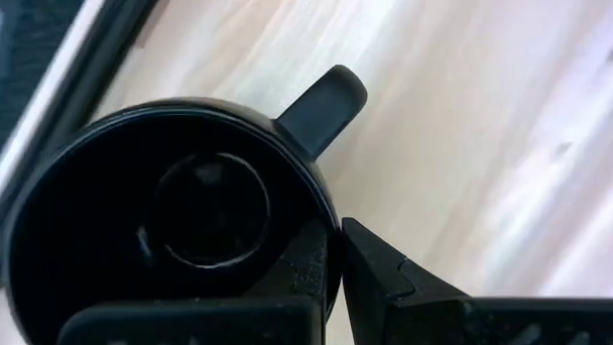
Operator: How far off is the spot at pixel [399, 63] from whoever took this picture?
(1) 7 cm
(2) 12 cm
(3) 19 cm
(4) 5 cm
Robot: 3
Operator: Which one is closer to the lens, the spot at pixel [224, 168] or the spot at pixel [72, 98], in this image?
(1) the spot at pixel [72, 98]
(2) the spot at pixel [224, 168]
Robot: 2
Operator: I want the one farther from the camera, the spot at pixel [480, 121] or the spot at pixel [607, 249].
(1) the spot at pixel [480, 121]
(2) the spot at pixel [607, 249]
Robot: 2
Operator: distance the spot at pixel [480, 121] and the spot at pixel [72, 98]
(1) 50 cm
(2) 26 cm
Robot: 2
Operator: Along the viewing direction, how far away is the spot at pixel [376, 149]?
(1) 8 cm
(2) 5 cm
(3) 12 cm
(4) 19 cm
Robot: 4
